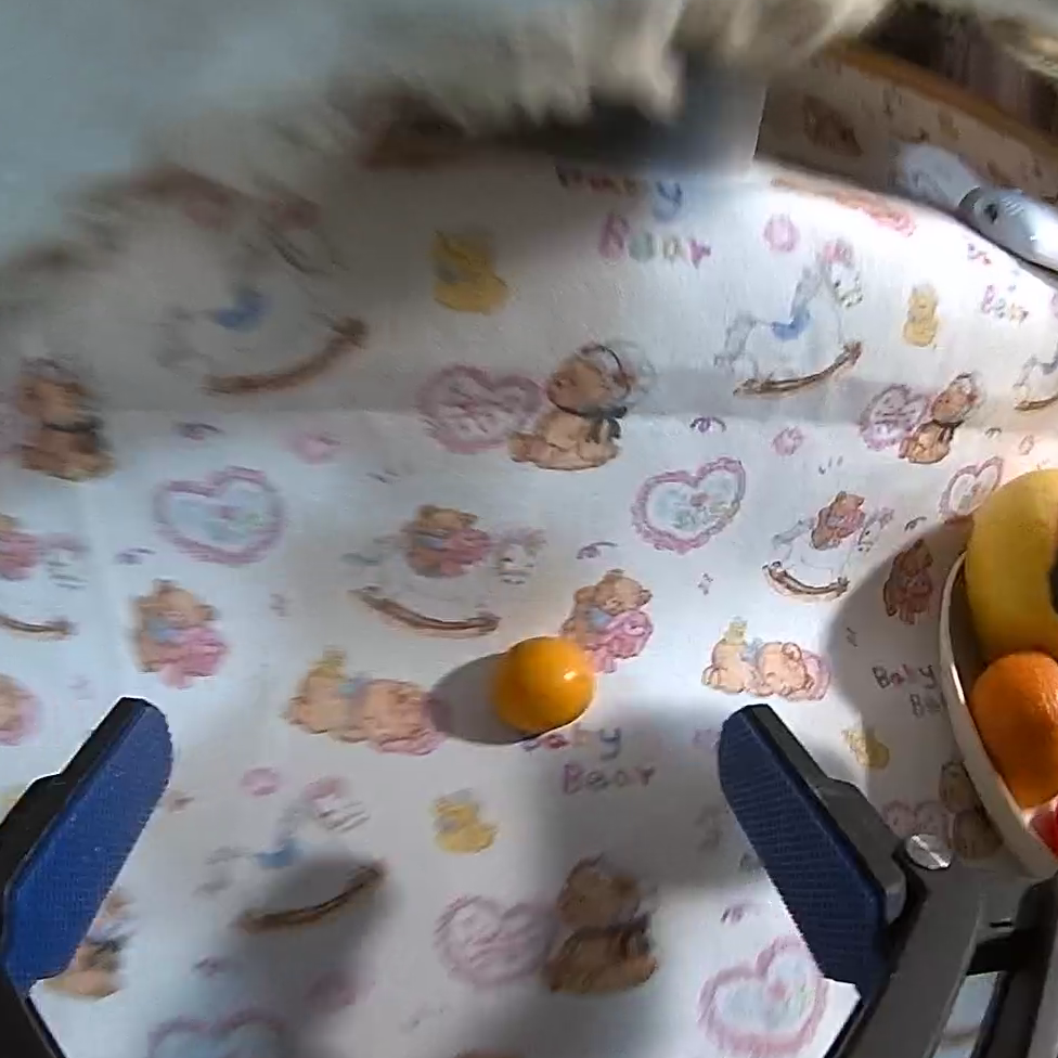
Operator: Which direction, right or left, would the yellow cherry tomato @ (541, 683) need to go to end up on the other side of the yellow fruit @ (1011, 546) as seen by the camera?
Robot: right
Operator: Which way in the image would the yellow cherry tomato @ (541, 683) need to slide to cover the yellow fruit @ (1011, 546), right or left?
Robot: right
